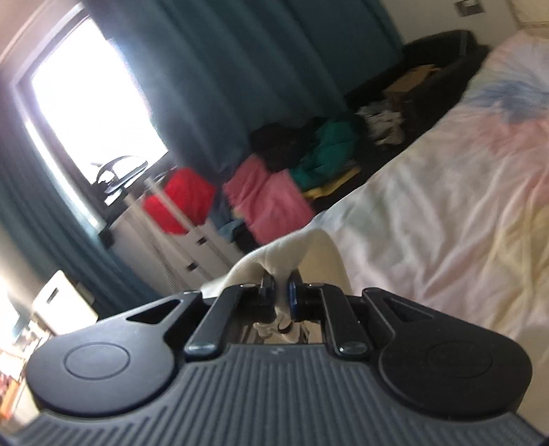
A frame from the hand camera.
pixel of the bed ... (449, 212)
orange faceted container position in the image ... Not in frame.
